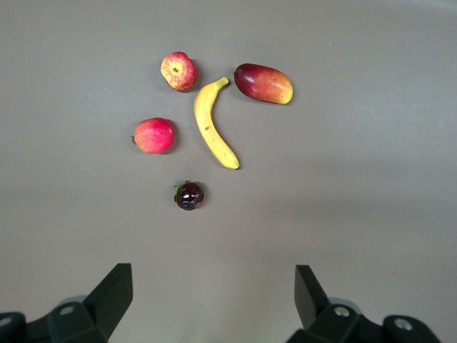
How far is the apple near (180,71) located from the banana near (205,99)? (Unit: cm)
Around 7.0cm.
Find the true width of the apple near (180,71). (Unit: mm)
Around 61mm.
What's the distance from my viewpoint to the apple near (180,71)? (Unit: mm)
Around 524mm.
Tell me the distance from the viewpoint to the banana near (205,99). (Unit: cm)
Around 55.5cm.
